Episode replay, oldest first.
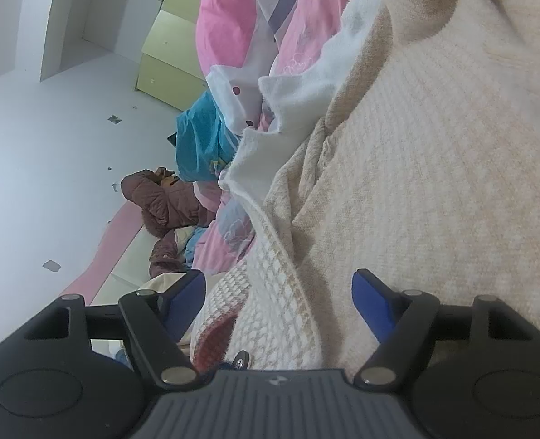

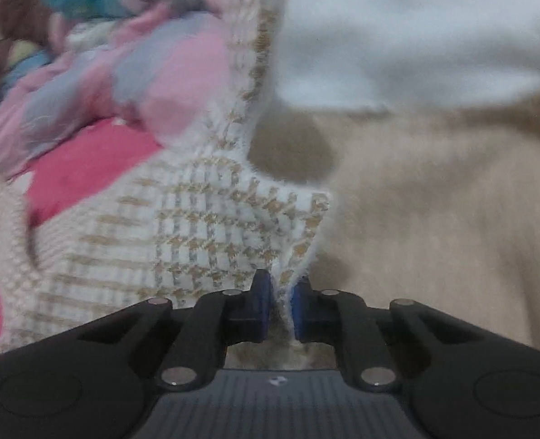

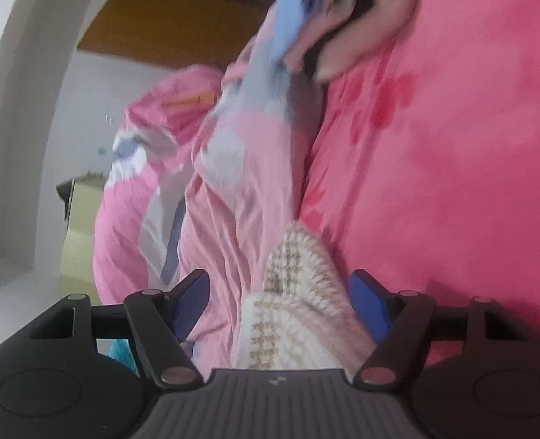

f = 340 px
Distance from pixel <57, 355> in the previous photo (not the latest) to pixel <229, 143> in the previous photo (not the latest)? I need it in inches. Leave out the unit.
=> 5.2
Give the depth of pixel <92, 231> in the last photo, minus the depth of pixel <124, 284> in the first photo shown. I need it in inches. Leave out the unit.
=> 30.2
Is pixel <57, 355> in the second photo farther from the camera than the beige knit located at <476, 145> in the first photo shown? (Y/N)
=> N
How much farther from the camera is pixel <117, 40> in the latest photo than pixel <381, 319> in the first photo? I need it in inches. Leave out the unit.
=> 76.3
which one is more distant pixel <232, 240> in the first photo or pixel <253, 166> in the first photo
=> pixel <232, 240> in the first photo
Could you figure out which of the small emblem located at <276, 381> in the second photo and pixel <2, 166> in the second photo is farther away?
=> pixel <2, 166> in the second photo
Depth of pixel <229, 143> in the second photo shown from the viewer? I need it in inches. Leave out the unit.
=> 6.6
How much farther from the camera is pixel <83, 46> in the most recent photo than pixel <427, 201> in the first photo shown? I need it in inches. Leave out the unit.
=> 71.7
